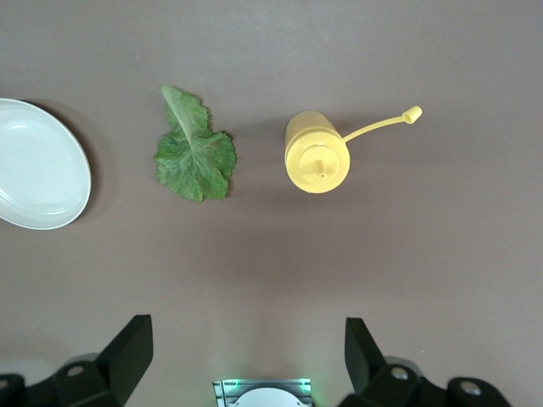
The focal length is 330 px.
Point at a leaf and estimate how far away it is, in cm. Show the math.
Location: (195, 157)
Endpoints: (190, 199), (200, 101)
Apparent size = √((200 - 190)² + (199 - 101)²) = 99 px
True size ≈ 14.6 cm
Depth = focal length · true size / apparent size = 330 · 14.6 / 99 = 48.7 cm
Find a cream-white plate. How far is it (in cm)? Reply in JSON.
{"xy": [44, 164], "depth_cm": 49.6}
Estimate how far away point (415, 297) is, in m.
0.563
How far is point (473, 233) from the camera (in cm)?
51.3
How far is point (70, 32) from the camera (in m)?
0.429
